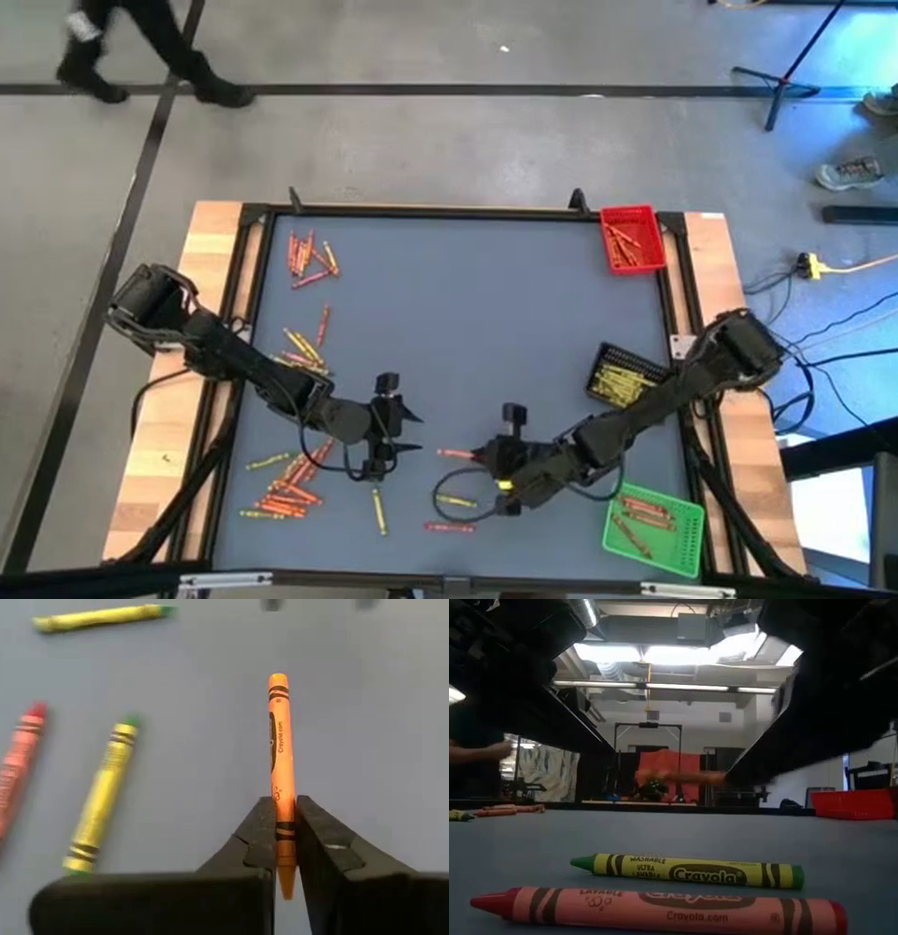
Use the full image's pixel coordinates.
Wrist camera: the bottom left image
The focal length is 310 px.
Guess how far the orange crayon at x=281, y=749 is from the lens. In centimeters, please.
11.4 centimeters.
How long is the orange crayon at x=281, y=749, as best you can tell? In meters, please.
0.087 meters.
